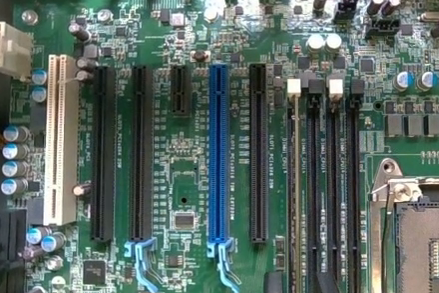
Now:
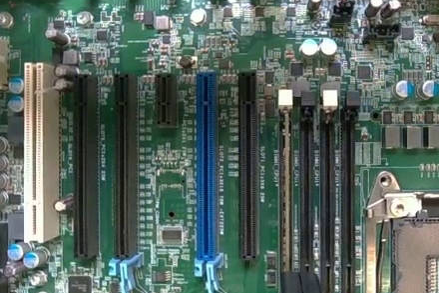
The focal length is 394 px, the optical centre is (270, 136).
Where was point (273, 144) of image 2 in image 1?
[282, 132]
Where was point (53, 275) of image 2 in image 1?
[68, 260]
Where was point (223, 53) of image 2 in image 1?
[235, 48]
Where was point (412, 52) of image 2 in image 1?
[411, 47]
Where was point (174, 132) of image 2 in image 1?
[187, 121]
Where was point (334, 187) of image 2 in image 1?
[340, 173]
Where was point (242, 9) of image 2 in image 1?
[253, 7]
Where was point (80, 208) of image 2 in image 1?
[97, 193]
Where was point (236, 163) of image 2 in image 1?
[247, 151]
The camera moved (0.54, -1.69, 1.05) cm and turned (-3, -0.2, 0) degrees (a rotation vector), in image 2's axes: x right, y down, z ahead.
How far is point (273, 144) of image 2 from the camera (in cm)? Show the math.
Same point in image 1: (282, 132)
Lens distortion: small
Corrected for the turn = (282, 132) rotated by (3, 0.2, 0) degrees = (283, 111)
Disparity in y = 111 − 144 = -33 px
Pixels from centre = 111 − 136 = -25 px
Depth = (focal length × move down − pixels from centre × move ahead) / disparity = (394 × (-1.69) − (-25) × 1.05) / (-33) = (-665.86 − (-26.25)) / (-33) = -639.61 / (-33) = 19.4 cm
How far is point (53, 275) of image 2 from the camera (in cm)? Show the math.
Same point in image 1: (68, 260)
Lens distortion: small
Corrected for the turn = (68, 260) rotated by (3, 0.2, 0) degrees = (73, 237)
Disparity in y = 237 − 275 = -38 px
Pixels from centre = 237 − 136 = 101 px
Depth = (focal length × move down − pixels from centre × move ahead) / disparity = (394 × (-1.69) − 101 × 1.05) / (-38) = (-665.86 − 106.05) / (-38) = -771.91 / (-38) = 20.3 cm
